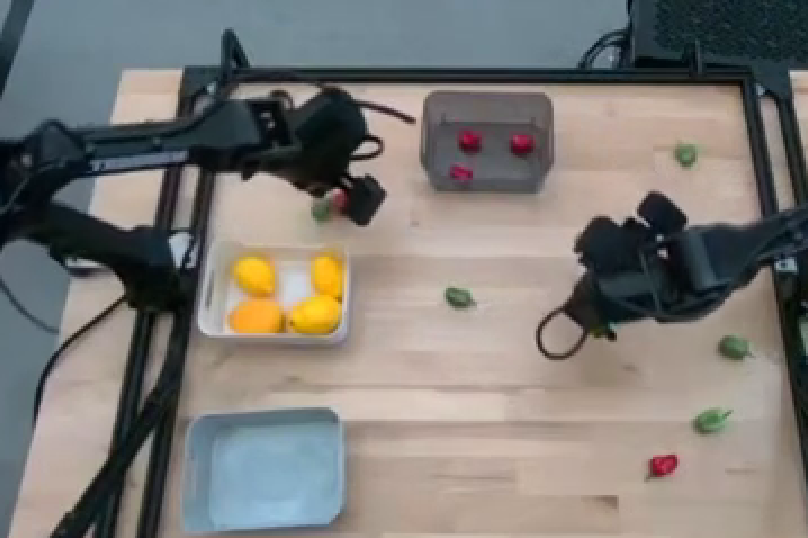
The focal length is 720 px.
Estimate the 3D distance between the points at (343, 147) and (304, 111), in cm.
10.4
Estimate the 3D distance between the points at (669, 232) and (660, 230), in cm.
1.3
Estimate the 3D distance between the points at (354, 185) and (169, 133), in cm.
23.9
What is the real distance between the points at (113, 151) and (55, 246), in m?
0.171
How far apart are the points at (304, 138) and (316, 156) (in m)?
0.059
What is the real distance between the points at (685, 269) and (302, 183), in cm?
46.0
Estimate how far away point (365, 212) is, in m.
0.893
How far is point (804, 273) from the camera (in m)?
0.915
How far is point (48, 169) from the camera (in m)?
0.664
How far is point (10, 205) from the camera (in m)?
0.663
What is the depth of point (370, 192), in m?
0.892
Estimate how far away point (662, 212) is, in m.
0.866
